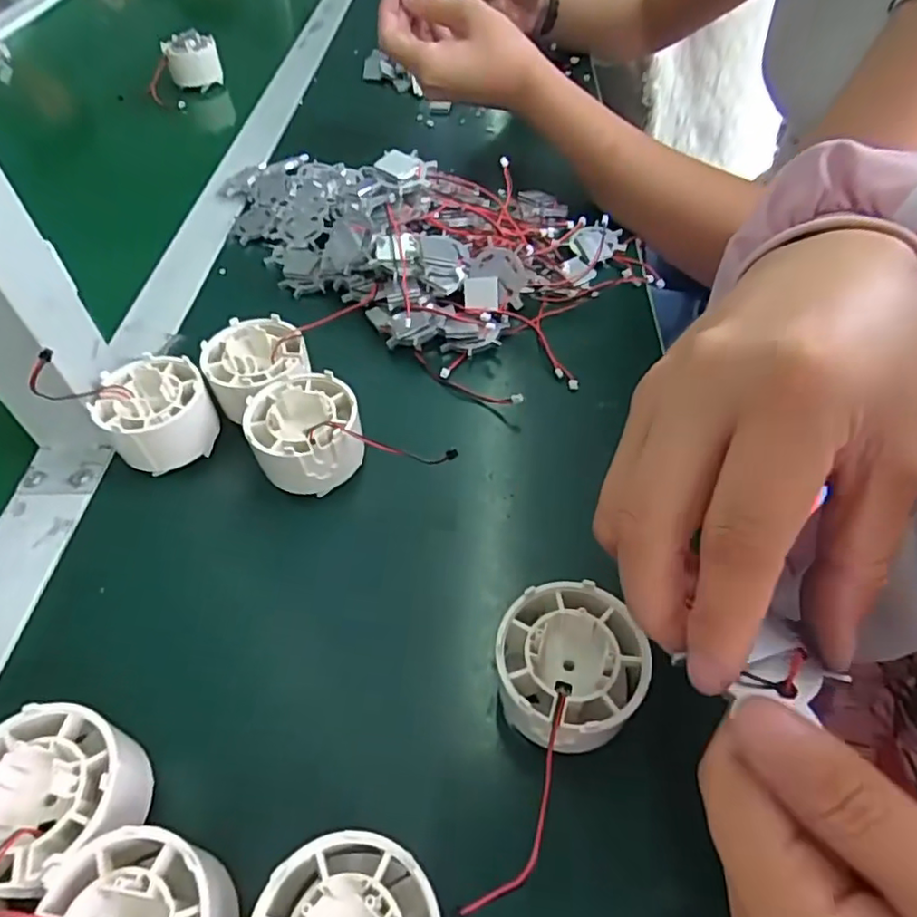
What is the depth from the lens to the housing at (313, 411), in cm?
29.7
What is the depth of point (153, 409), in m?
0.291
